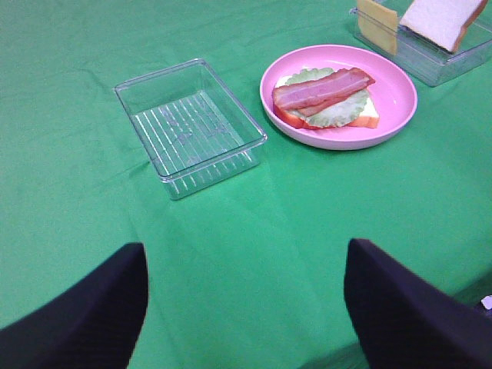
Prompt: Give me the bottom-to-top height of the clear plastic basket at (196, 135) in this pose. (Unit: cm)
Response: 5.1 centimetres

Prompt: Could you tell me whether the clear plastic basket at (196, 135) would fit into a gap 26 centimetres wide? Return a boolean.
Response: true

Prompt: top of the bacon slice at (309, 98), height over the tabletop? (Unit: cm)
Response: 3.9 centimetres

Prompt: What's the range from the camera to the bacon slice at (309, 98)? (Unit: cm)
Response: 50.5 centimetres

